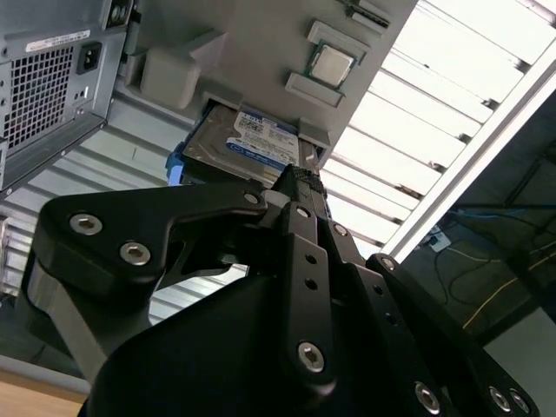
* **the point at (x=103, y=265) distance to camera:** 2.6 inches
* **the point at (x=442, y=282) distance to camera:** 60.8 inches
* **which farther the point at (x=101, y=122) vs the point at (x=106, y=280):** the point at (x=101, y=122)
* **camera-to-point at (x=56, y=119) distance:** 11.6 inches
* **distance from the point at (x=101, y=122) to the point at (x=442, y=282):** 61.9 inches
* **distance from camera to the point at (x=394, y=82):** 13.2 inches
* **range to the point at (x=175, y=122):** 14.4 inches
